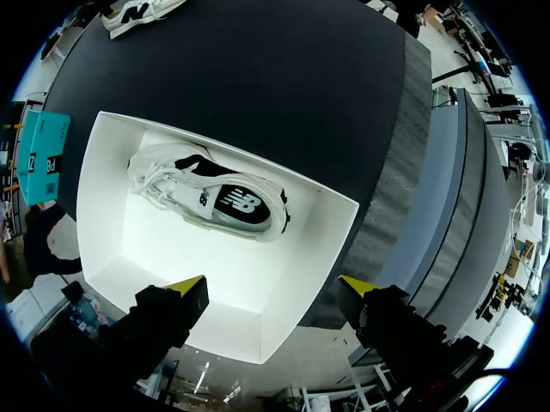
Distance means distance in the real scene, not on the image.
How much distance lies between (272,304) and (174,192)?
270 mm

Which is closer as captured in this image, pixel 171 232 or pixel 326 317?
pixel 171 232

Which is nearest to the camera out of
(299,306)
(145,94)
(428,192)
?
(299,306)

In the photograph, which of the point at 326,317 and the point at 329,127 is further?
the point at 326,317

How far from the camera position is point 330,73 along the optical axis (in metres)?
0.277

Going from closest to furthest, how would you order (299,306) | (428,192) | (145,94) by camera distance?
1. (299,306)
2. (145,94)
3. (428,192)

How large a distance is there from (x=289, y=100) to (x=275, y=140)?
0.083 metres

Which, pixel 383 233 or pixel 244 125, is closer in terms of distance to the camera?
pixel 244 125

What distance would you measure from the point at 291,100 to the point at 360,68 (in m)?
0.198

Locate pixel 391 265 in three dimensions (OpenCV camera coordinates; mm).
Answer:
(327, 153, 409)

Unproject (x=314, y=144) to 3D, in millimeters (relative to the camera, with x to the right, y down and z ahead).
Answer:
(75, -119, 305)

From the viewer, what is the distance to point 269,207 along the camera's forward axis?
0.746ft

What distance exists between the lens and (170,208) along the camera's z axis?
22.1 cm

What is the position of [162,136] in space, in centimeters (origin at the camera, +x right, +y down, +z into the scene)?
(-21.2, -14.1, 28.1)

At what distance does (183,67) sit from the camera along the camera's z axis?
25.3 cm

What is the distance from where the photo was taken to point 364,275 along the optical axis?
369mm

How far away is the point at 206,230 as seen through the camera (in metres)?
0.320

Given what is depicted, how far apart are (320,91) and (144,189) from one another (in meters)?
0.343

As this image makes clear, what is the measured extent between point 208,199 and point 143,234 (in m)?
0.227

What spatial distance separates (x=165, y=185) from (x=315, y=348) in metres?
1.945

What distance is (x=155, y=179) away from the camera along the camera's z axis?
213 millimetres

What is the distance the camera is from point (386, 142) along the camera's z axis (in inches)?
12.27

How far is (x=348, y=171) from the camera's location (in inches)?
12.54
